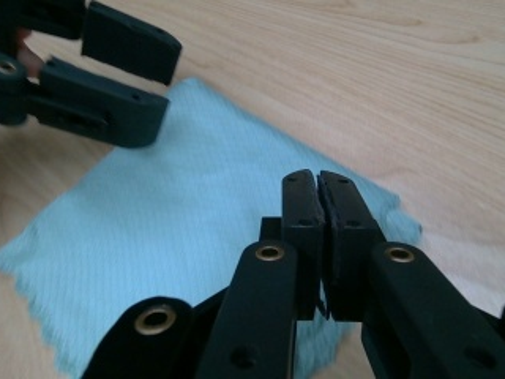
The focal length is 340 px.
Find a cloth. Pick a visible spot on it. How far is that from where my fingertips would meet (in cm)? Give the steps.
Where the fingertips would meet: pixel (313, 215), depth ≈ 11.2 cm
Cloth: pixel (144, 234), depth ≈ 14.4 cm
Ahead = object depth - fingertip depth = 14.4 - 11.2 = 3.2 cm
Right of the fingertips ≈ -6.9 cm
Down from the fingertips ≈ 1.0 cm
Total distance = √(ahead² + right² + down²) = √(3.2² + (-6.9)² + 1.0²) = 7.7 cm
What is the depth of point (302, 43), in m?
0.206
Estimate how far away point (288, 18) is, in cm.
22.3
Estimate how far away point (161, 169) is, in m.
0.158
